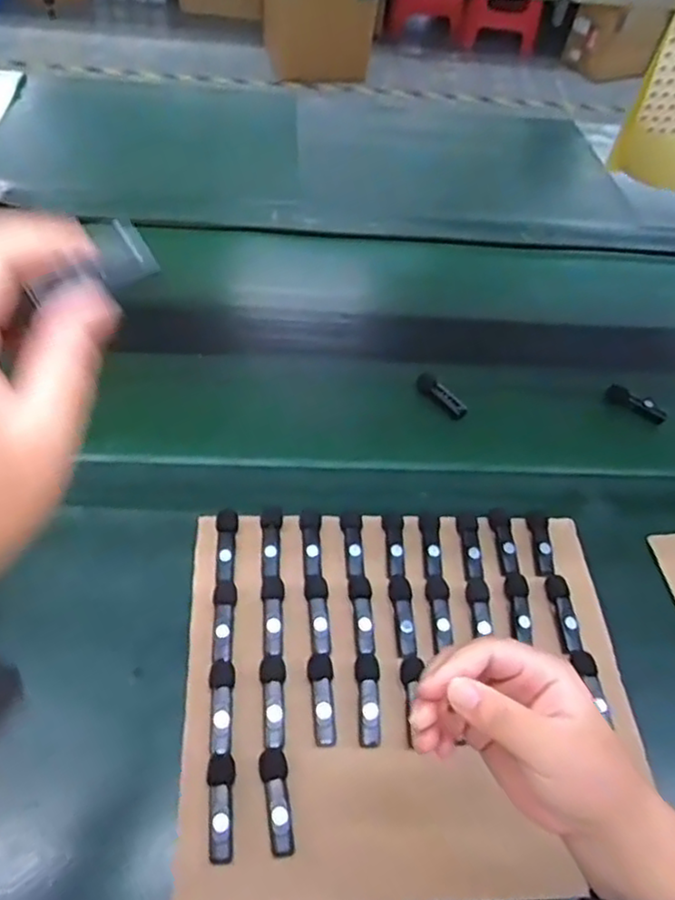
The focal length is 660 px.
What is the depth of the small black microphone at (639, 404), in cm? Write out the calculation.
Edges: (606, 390), (667, 417)
Real size across the view ≈ 7.5 cm
Size in pixels = √((667 - 606)² + (417 - 390)²) = 67 px
Depth = focal length × real size / size in pixels = 660 × 7.5 / 67 = 73.9 cm
